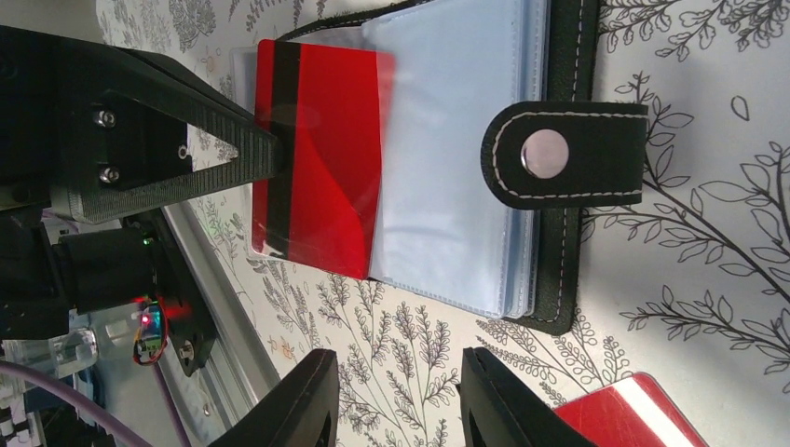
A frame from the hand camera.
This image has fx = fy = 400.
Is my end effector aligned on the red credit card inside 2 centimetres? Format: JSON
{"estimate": false}

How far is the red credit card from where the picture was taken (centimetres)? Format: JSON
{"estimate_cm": 15.2}

